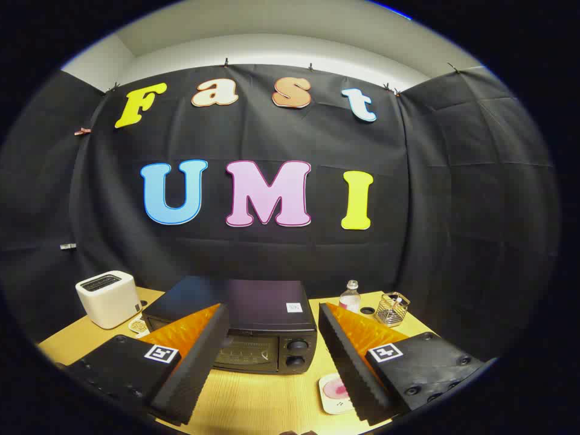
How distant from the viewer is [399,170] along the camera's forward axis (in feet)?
3.19

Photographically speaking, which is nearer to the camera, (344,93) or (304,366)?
(304,366)

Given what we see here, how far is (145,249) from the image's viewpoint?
717 mm

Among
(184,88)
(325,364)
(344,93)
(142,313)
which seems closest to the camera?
(142,313)

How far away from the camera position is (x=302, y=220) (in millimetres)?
862

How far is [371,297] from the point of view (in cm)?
70.8

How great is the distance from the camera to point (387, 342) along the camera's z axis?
7.4 cm

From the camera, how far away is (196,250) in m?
0.77

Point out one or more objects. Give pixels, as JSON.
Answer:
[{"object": "wooden table", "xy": [255, 399]}]

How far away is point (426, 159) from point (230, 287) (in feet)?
3.92

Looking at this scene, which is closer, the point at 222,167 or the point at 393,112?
the point at 222,167

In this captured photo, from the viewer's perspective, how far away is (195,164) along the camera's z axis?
0.77m

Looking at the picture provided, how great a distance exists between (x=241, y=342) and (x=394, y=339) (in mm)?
292

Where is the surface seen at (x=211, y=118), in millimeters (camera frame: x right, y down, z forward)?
(-356, -546, 772)

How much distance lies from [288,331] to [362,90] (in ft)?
4.63

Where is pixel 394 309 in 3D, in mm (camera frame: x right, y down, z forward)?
(333, 319, 487)

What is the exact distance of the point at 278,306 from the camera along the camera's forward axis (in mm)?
360

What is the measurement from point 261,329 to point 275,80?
1.21 metres
